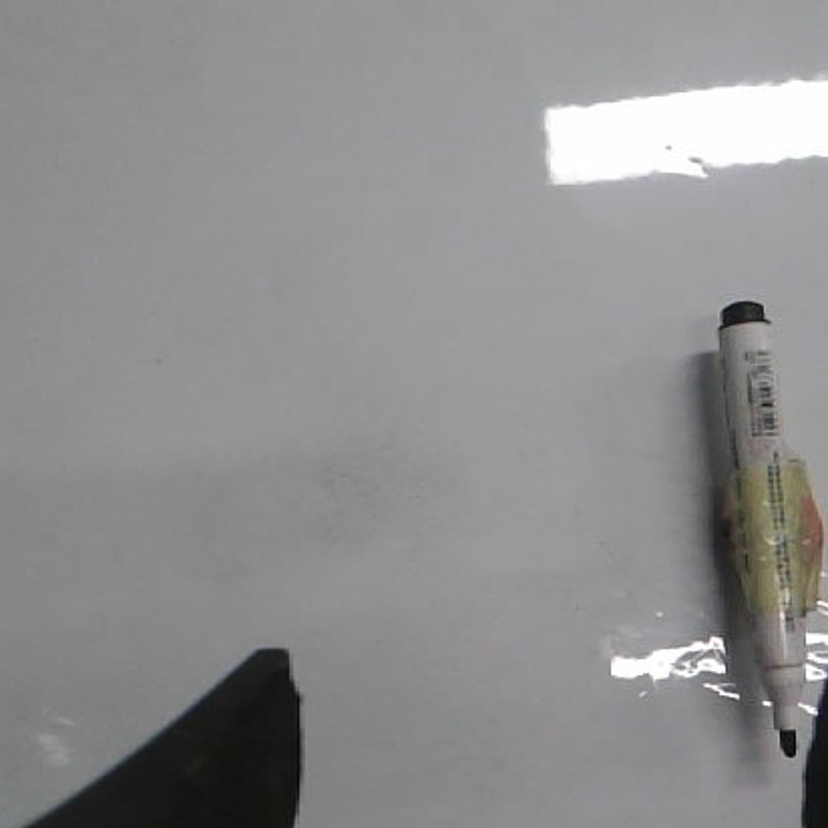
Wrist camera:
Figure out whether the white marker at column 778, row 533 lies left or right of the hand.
right
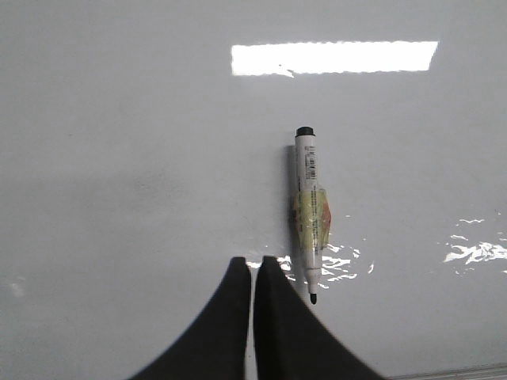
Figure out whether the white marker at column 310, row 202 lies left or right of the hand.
right
